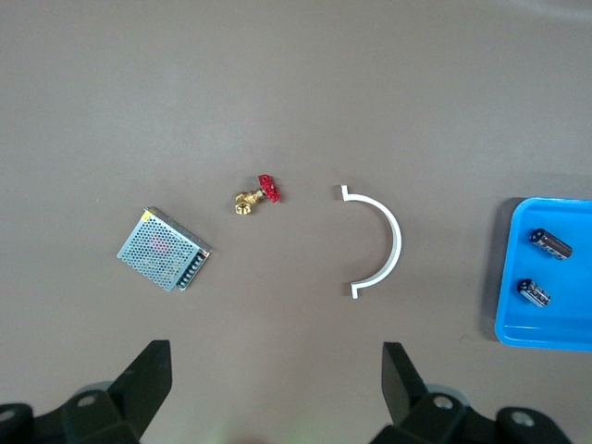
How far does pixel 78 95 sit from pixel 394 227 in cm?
58.2

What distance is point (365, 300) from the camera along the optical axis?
651 mm

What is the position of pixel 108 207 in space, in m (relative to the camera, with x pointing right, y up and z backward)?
(-0.338, 0.033, -0.633)

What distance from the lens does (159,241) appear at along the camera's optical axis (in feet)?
1.990

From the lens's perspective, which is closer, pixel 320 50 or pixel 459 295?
pixel 320 50

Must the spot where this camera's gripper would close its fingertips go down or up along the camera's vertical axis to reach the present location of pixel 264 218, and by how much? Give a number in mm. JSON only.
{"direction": "up", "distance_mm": 75}

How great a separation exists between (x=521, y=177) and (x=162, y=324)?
0.693 metres

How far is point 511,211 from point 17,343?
37.03 inches

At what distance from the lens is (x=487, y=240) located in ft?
2.071

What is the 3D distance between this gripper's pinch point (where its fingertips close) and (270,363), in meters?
0.547

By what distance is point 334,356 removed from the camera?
0.669 metres

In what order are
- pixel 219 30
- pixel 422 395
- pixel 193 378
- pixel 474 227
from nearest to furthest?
1. pixel 422 395
2. pixel 219 30
3. pixel 474 227
4. pixel 193 378

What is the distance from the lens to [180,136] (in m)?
0.613

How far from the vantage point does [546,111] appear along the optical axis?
597 mm

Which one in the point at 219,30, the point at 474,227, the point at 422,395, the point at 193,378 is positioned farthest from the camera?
the point at 193,378

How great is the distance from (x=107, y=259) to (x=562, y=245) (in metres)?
0.799

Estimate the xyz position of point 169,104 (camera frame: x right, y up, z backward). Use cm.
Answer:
(-21.9, 20.7, -60.5)

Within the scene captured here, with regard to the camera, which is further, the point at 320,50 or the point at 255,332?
the point at 255,332

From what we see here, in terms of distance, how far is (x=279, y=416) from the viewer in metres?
0.690

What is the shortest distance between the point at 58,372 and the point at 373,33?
84.0cm

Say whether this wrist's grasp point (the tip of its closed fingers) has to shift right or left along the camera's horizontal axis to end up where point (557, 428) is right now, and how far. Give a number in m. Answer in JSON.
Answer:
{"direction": "right", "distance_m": 0.078}

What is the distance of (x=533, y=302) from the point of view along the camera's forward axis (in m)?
0.645

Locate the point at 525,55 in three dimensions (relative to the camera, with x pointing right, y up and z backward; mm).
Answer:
(373, 281, -584)

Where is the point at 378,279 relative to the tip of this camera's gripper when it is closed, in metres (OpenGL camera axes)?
(0.149, -0.031, -0.458)

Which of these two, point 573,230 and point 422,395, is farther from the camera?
point 573,230

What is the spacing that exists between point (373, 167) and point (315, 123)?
0.405 feet

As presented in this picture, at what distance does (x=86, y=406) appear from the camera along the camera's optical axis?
10.2 cm
